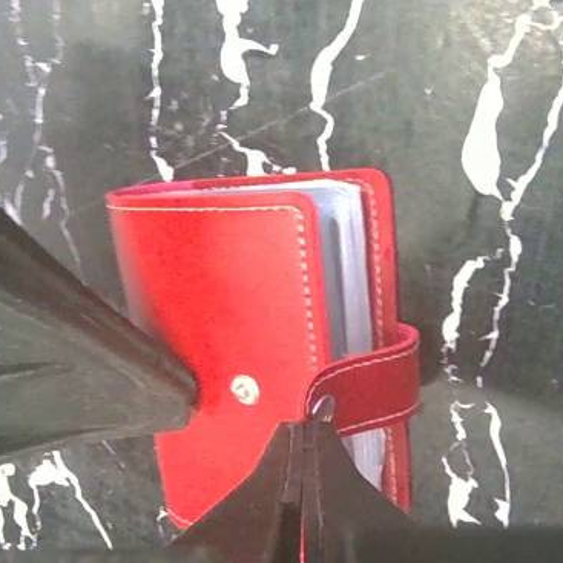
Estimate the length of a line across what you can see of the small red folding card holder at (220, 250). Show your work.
Physical size: about 6.6 cm
Edge pixels: (177, 355), (418, 336)
Apparent size = sqrt((418 - 177)^2 + (355 - 336)^2) = 242 px
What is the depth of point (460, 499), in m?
0.196
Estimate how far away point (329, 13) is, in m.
0.161
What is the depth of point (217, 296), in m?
0.169
